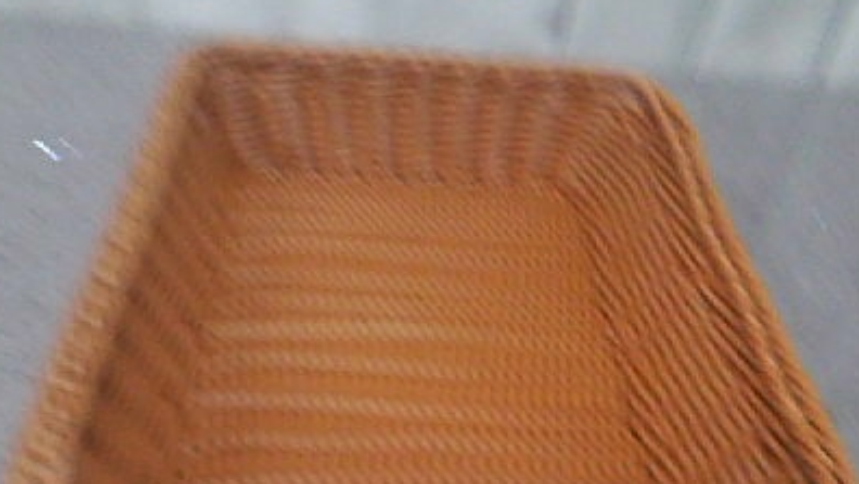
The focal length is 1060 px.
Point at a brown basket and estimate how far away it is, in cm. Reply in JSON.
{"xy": [424, 346], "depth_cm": 43.9}
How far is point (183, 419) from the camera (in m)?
0.383
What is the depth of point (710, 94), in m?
0.715
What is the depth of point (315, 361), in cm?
42.3
